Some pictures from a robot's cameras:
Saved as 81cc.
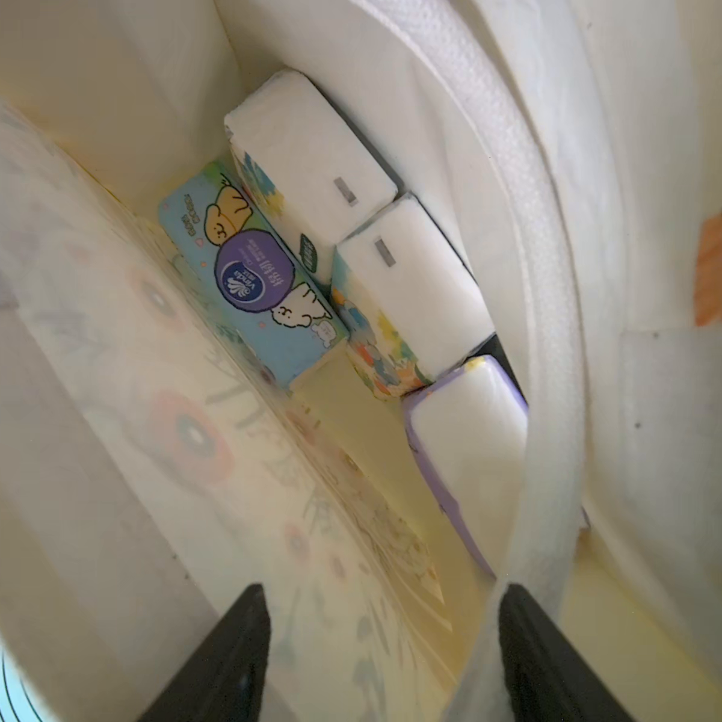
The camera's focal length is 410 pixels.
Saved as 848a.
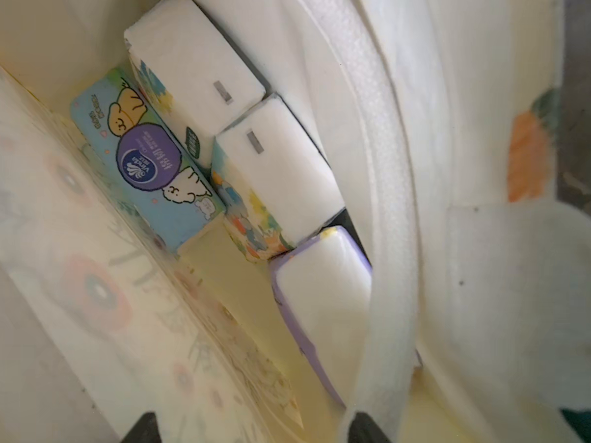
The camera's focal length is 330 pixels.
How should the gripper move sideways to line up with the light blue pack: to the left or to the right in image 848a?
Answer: Left.
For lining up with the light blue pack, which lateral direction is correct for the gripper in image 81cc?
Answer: Left.
